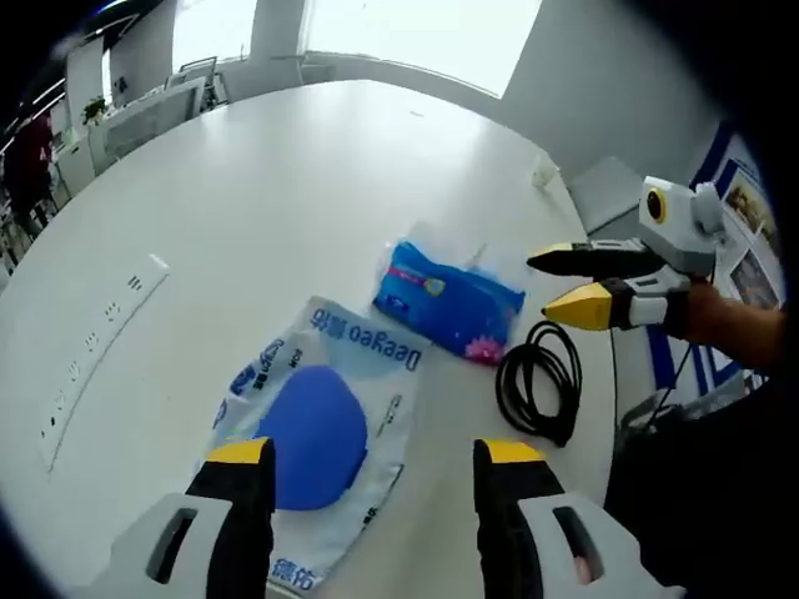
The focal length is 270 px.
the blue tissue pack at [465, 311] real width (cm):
7
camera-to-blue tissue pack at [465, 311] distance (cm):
24
